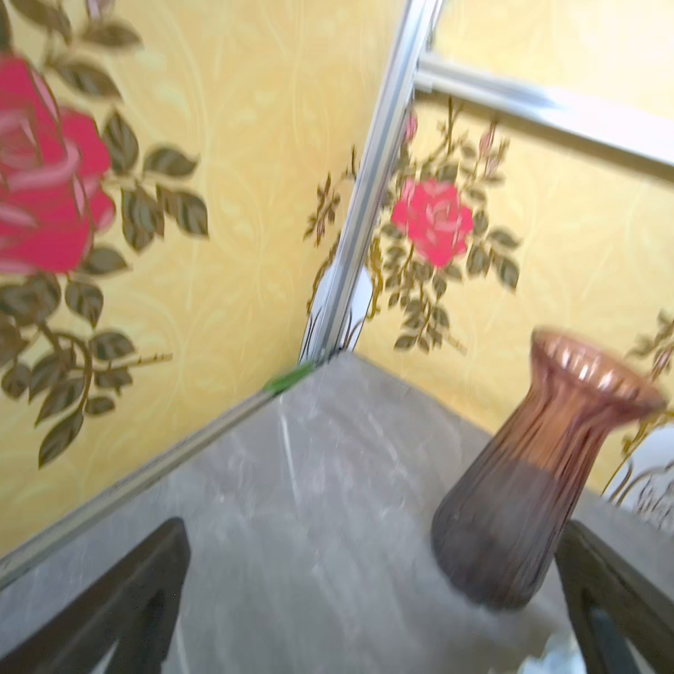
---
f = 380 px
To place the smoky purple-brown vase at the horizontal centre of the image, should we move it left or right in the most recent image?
left

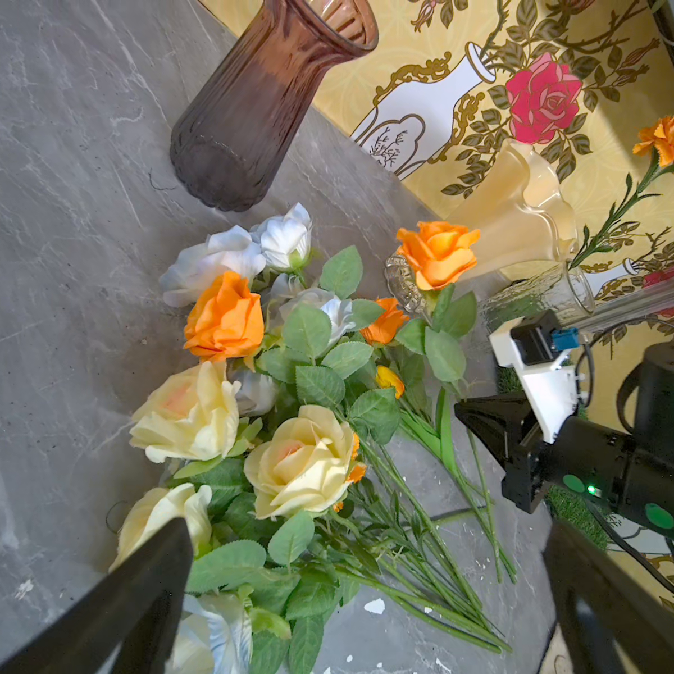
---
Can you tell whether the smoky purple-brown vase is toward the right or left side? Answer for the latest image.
left

